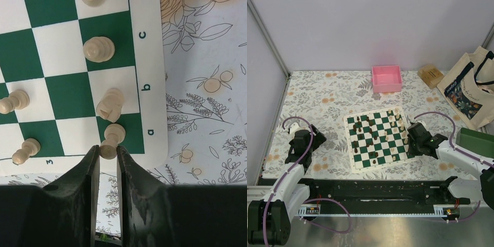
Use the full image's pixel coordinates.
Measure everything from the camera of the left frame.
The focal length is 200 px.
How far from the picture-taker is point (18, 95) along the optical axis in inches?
6.34

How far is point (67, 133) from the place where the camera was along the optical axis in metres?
0.178

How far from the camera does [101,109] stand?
127 mm

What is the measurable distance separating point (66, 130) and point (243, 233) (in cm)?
16.3

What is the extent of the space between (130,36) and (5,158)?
16.6 centimetres

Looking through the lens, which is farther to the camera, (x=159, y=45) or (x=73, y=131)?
(x=73, y=131)

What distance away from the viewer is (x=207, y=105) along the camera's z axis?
6.28 inches

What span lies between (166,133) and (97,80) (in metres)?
0.071

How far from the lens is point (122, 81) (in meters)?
0.157

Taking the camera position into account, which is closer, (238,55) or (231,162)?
(238,55)

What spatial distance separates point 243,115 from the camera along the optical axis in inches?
6.30

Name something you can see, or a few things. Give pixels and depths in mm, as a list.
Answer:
- board (64, 95): 165 mm

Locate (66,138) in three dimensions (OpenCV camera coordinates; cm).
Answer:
(-5.2, 1.4, 18.1)

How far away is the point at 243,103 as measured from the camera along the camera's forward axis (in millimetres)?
157

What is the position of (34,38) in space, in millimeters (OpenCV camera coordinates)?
(-69, -66, 150)

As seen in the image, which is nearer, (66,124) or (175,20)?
(175,20)

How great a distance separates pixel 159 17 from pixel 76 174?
0.116 metres

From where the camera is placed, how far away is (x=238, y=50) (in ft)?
0.472
